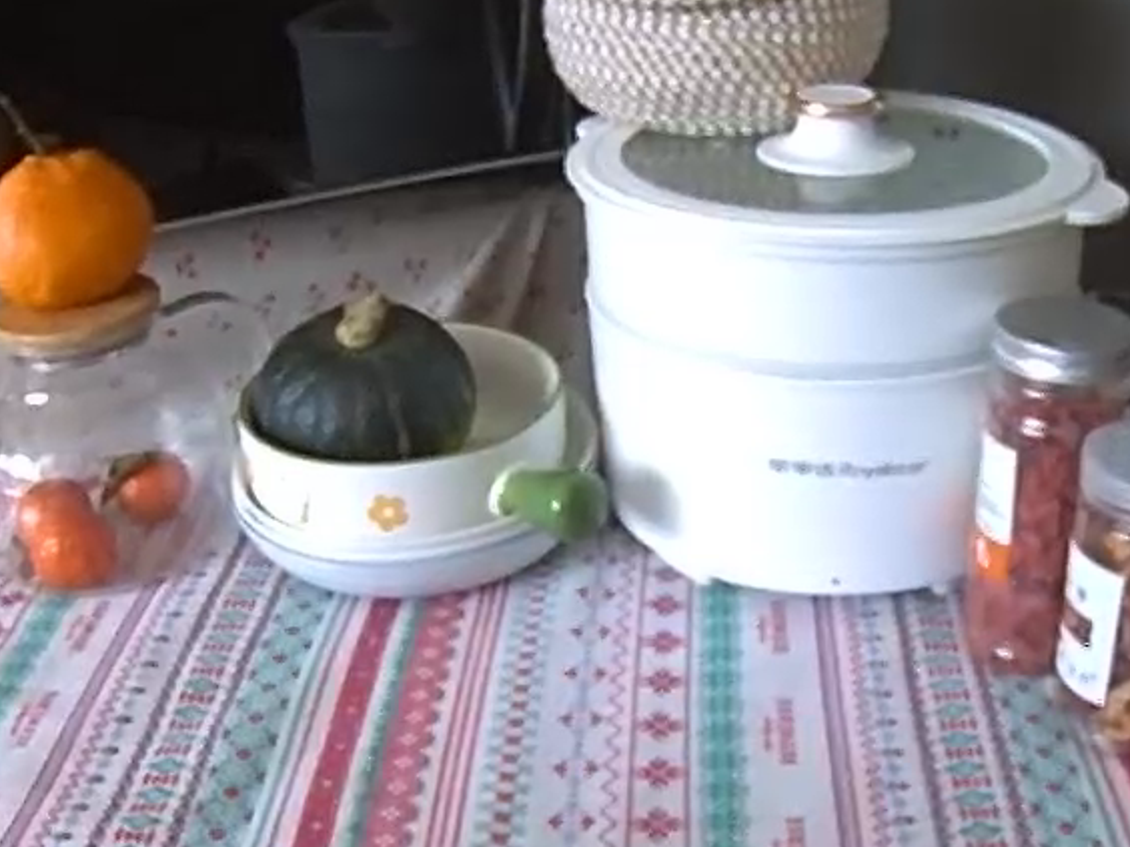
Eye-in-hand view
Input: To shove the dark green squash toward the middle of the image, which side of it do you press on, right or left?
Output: Left.
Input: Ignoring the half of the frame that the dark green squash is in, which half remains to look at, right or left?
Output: Right.
